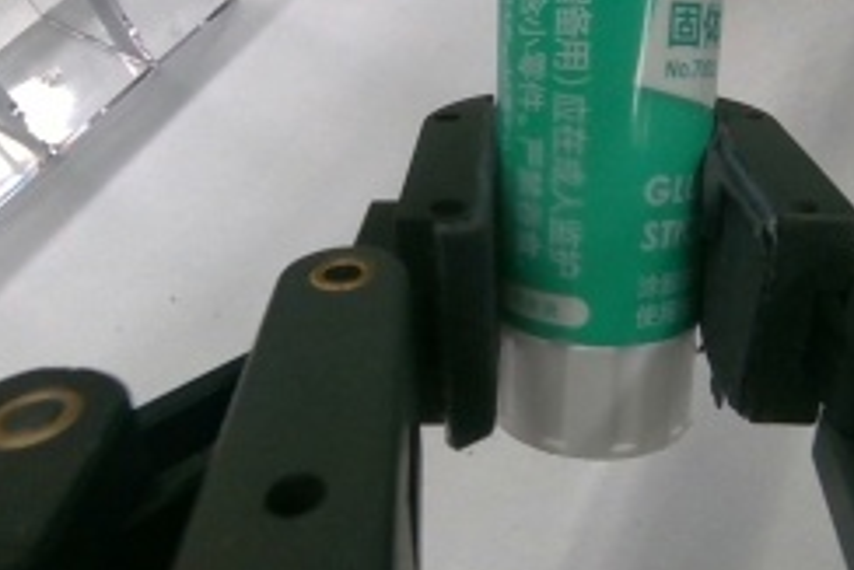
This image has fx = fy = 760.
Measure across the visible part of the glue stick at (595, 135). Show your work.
Real size ≈ 2.6 cm
Endpoints: (498, 134), (708, 137)
Apparent size = √((708 - 498)² + (137 - 134)²) = 210 px
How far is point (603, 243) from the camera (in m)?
0.093
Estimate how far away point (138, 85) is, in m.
0.242
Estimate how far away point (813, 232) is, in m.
0.082
